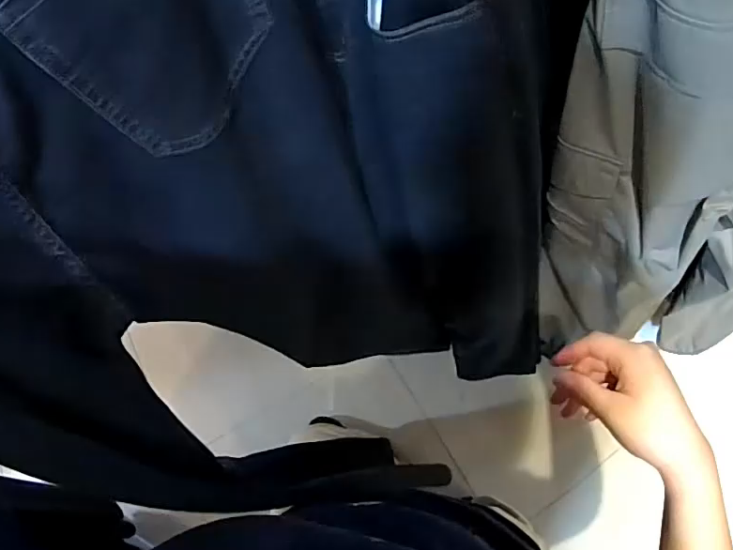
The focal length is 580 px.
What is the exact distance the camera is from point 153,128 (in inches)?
12.92

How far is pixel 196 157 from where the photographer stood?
0.375 metres

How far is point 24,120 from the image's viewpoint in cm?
26.0

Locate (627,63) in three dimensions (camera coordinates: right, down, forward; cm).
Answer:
(23.0, -15.4, 42.6)

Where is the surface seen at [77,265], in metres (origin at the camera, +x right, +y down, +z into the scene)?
(-0.183, -0.002, 0.337)

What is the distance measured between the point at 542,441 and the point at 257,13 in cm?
118.1

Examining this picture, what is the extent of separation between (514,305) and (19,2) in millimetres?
708

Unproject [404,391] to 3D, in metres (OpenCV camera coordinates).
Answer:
(0.101, 0.279, 1.374)

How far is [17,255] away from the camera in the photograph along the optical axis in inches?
11.28

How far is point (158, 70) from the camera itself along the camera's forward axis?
309 mm

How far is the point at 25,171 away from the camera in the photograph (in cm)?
27.9

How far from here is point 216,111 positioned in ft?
1.212

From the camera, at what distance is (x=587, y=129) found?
512 millimetres

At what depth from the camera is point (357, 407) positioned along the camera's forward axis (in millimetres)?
1389
